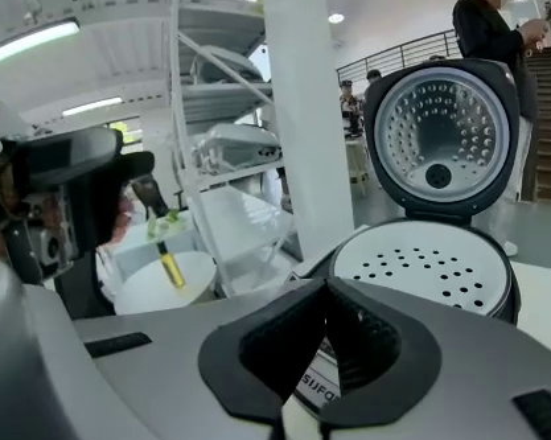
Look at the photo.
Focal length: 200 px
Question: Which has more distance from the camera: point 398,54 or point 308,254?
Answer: point 398,54

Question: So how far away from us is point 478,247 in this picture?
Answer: 203 millimeters

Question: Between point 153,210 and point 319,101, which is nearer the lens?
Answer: point 319,101

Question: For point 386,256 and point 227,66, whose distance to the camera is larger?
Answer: point 227,66

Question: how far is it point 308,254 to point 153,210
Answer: 2437 millimeters

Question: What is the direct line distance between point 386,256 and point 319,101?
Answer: 766 millimeters

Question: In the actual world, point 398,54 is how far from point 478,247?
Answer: 6832 millimeters

